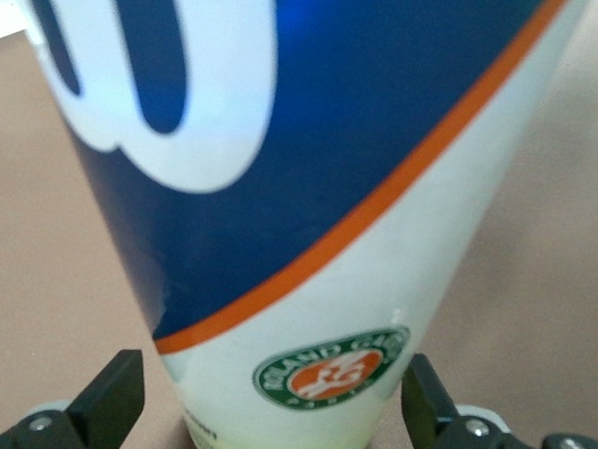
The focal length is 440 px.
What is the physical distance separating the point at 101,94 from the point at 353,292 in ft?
0.161

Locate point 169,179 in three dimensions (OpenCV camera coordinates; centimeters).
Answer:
(-1.8, -0.6, 6.3)

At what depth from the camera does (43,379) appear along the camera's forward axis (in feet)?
0.632

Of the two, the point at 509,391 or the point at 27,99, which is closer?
the point at 509,391

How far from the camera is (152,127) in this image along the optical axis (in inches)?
2.26

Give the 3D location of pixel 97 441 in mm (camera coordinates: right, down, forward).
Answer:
(-54, 59, 120)

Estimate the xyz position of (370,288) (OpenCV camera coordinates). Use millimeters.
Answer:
(12, 11, 77)

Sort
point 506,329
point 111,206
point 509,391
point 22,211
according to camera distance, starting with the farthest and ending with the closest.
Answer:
point 22,211 → point 506,329 → point 509,391 → point 111,206

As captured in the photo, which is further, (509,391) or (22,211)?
(22,211)

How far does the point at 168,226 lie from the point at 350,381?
5.4cm

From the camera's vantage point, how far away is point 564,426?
0.187m

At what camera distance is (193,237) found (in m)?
0.069

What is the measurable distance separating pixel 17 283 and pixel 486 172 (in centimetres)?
23.5

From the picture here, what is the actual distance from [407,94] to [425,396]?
0.319ft

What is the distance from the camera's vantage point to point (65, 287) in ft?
0.737

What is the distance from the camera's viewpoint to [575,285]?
0.237 m

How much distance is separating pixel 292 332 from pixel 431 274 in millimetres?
28

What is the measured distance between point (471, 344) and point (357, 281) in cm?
16.2

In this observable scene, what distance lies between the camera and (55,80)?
0.196 feet

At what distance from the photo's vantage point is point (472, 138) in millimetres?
62

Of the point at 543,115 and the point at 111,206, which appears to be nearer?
the point at 111,206

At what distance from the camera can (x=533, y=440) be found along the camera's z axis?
0.183 meters

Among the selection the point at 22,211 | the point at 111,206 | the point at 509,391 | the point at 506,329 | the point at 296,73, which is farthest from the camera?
the point at 22,211
